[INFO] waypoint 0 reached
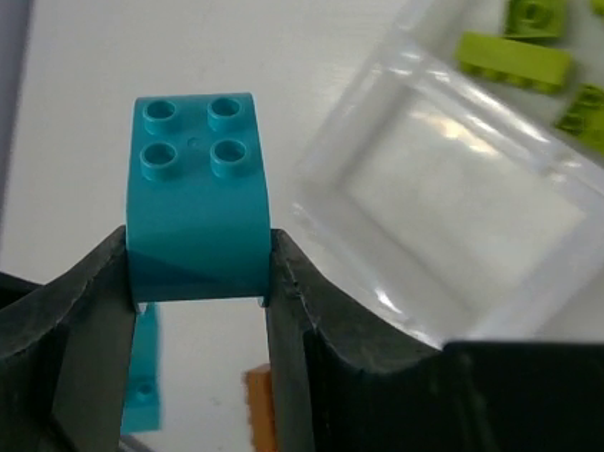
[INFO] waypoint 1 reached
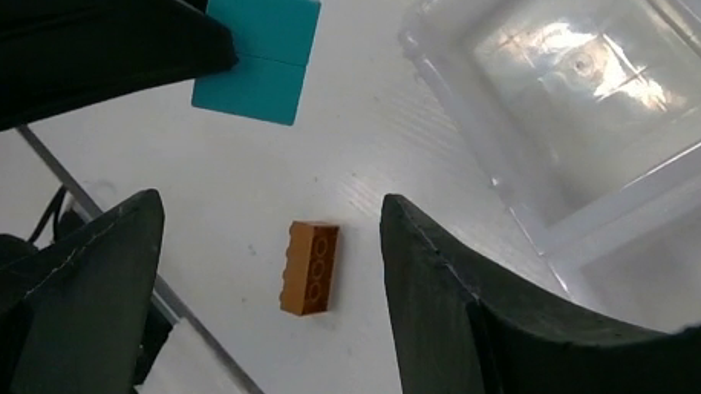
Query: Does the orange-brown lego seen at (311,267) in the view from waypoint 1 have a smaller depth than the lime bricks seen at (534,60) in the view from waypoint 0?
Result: No
